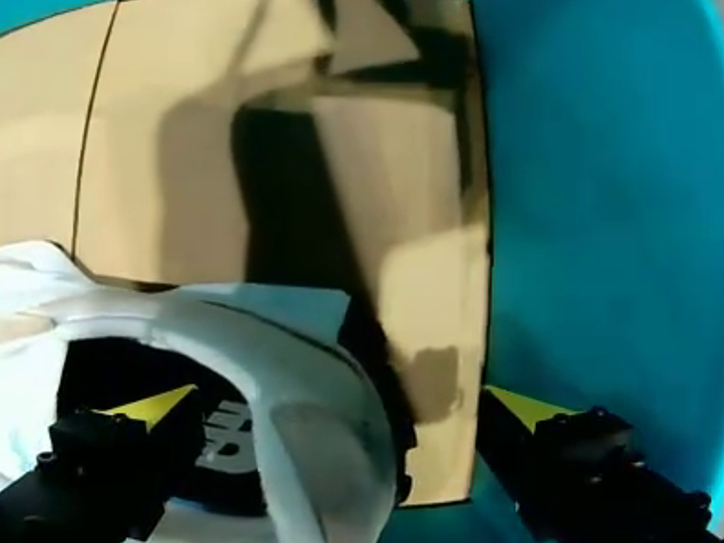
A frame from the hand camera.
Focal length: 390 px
Who's farther from the camera here, pixel [428, 509] or the shoe near [322, 518]?

pixel [428, 509]

Please report the distance between the lens and pixel [333, 487]. Answer in cm.

6.7

Depth reading at pixel [192, 125], in cm?

16.6

Could you tell me how far apart the shoe near [322, 518] and pixel [428, 509] really are, in cm?

14.6

Is pixel [615, 53] located more distant from the camera compared to pixel [311, 209]? Answer yes or no.

no

Not the pixel distance, the real one: how far is pixel [192, 125] from pixel [615, 53], in cm?

17.9

What's the range from the camera to pixel [264, 4], in cm?

16.9

